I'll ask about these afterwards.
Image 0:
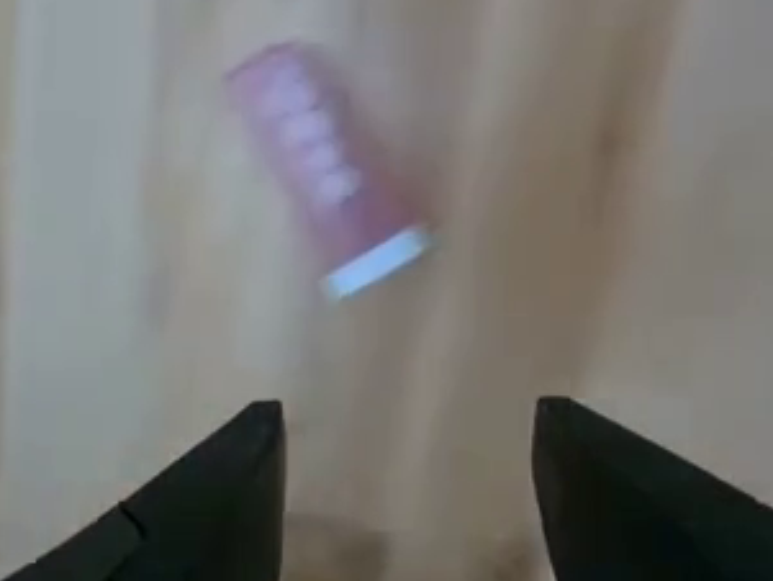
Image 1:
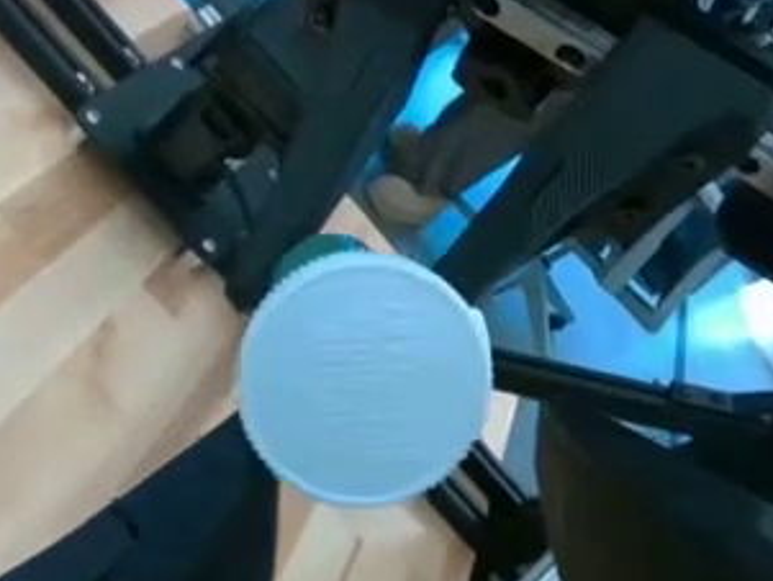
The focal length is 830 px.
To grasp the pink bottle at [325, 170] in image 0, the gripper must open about 2.9 cm.
